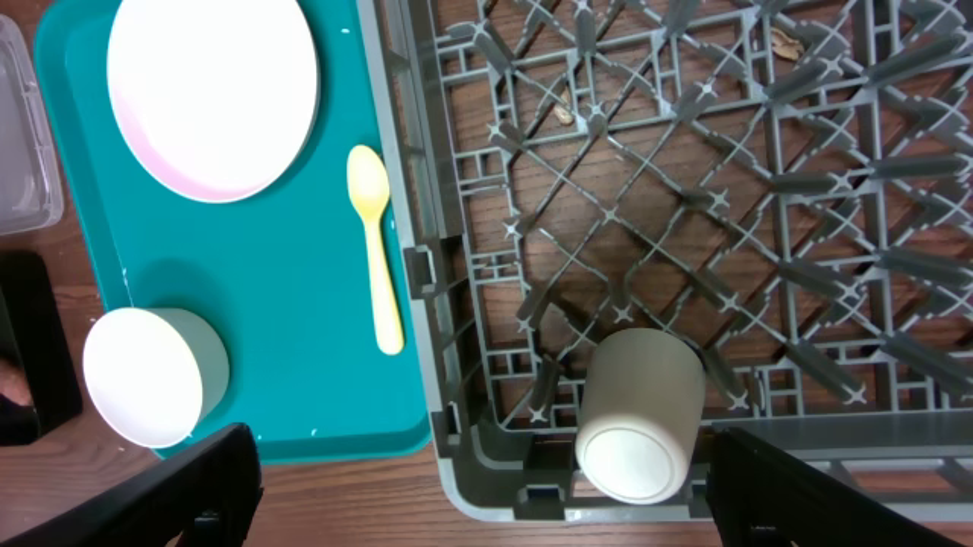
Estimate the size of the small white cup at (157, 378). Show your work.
Physical size ≈ 11.6 cm
Opposite edges: (85, 378), (228, 378)
Size in the image = 228 - 85 = 143 px
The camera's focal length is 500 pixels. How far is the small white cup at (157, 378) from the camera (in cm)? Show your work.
Depth = focal length · physical size / size in the image = 500 · 11.6 / 143 = 40.6 cm
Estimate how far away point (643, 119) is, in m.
0.314
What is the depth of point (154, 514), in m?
0.066
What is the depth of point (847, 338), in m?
0.306
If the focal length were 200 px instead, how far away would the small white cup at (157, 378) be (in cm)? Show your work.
Depth = focal length · physical size / size in the image = 200 · 11.6 / 143 = 16.2 cm
